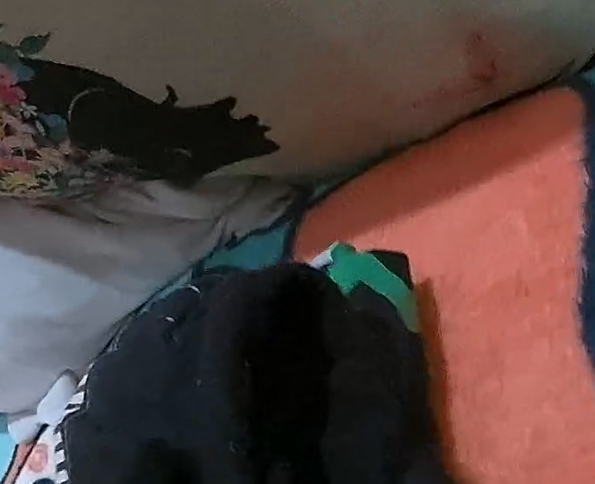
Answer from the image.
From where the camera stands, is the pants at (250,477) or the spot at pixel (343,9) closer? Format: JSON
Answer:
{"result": "pants at (250,477)"}
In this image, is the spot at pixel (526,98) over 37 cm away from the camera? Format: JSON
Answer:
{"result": false}
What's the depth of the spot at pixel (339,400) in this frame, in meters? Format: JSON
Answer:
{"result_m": 0.099}
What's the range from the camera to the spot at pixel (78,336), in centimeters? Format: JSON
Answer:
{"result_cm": 28.6}
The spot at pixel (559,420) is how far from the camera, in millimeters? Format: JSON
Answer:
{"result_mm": 112}
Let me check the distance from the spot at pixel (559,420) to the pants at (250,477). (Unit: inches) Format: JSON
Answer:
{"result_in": 3.0}
